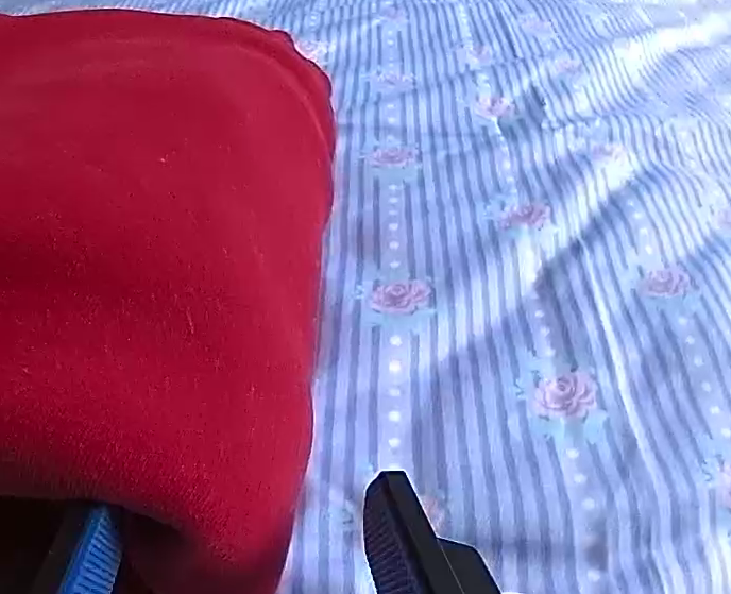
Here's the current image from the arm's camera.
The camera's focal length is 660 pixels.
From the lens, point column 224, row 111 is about 17cm away.
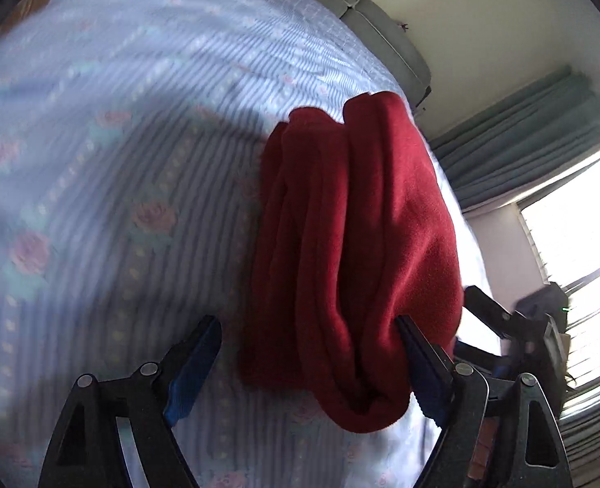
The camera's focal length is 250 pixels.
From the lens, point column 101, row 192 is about 9cm away.
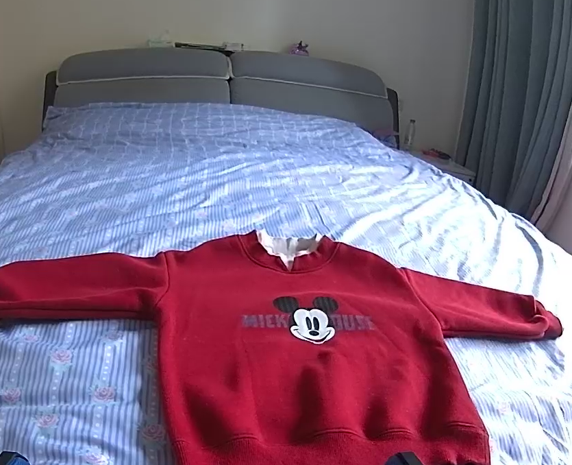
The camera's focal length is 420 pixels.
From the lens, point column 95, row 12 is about 204cm away.
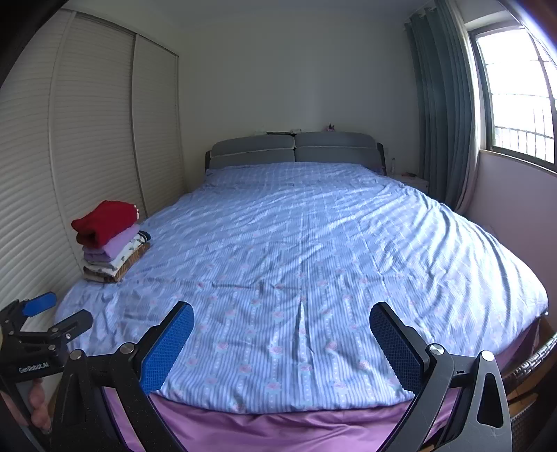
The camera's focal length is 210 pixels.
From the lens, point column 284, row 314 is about 45cm away.
